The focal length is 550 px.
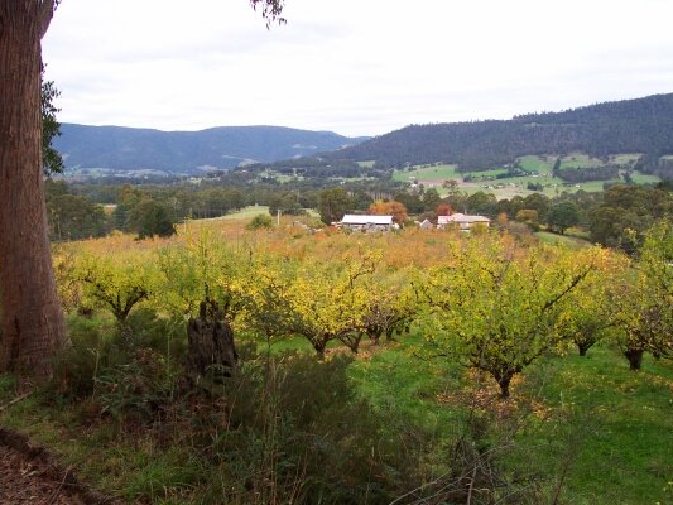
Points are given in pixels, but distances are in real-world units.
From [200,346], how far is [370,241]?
23983 mm

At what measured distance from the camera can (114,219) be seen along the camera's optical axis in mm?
57642

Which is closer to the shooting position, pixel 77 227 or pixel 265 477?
pixel 265 477

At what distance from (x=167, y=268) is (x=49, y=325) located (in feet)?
29.1

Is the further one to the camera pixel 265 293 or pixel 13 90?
pixel 265 293

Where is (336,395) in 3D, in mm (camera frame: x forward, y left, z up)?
(4352, 0, -1139)

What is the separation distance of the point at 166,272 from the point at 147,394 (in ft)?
35.5

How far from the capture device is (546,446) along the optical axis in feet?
12.6

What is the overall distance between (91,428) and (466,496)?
2948 mm

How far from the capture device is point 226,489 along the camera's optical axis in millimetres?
3250

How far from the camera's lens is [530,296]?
8.70 m

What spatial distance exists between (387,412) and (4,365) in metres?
4.47

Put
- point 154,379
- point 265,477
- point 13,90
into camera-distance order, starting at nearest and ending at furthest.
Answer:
1. point 265,477
2. point 154,379
3. point 13,90

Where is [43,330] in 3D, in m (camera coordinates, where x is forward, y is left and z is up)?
(5.86, 3.16, -0.84)

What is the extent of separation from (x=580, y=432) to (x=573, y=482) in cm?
432

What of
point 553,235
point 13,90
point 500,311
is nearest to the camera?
point 13,90

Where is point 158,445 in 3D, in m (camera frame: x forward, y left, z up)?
(3.90, 1.27, -1.38)

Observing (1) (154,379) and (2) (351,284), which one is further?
(2) (351,284)

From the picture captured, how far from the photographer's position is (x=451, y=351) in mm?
8860

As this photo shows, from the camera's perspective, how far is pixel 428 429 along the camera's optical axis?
4201 millimetres

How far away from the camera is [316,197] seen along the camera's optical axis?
79.4 m

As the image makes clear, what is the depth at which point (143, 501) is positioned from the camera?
133 inches

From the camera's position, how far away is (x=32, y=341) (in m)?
5.82
